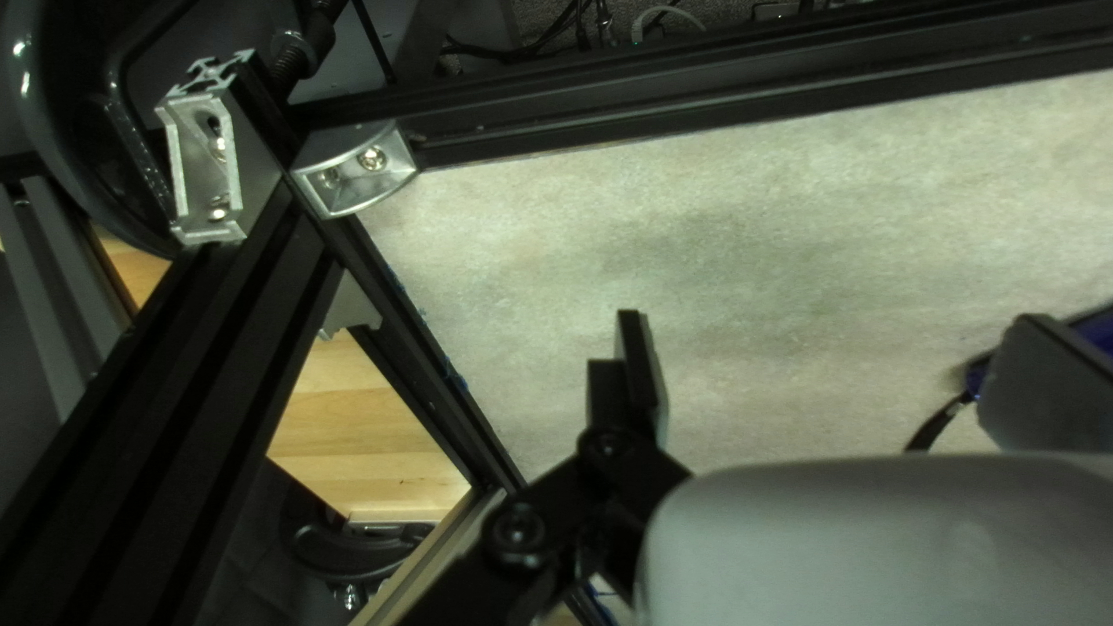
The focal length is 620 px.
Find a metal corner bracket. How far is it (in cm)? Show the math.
Pixel: (355, 172)
Opposite edges: (300, 187), (405, 141)
Apparent size = √((405 − 300)² + (187 − 141)²) = 115 px
Actual size ≈ 3.4 cm
Depth = focal length × actual size ÷ apparent size = 620 × 3.4 ÷ 115 = 18.3 cm
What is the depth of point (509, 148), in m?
0.192
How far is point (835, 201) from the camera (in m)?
0.199
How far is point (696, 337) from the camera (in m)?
0.259
